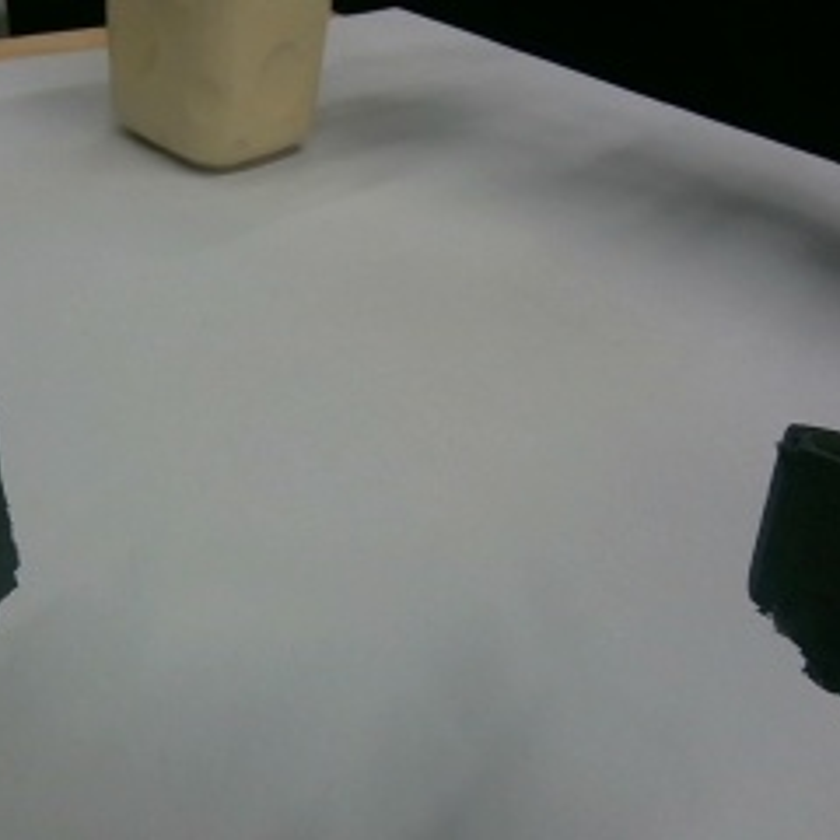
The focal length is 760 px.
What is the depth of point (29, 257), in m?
0.284
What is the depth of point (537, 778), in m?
0.161
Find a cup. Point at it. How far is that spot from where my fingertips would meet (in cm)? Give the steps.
Where the fingertips would meet: at (373, 471), depth ≈ 11.4 cm
Cup: at (222, 78), depth ≈ 32.6 cm
Forward = object depth - fingertip depth = 32.6 - 11.4 = 21.2 cm
Right of the fingertips ≈ -4.7 cm
Down from the fingertips ≈ -15.5 cm
Straight-line distance = sqrt(forward^2 + right^2 + down^2) = sqrt(21.2^2 + (-4.7)^2 + (-15.5)^2) = 26.7 cm
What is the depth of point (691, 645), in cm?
19.3
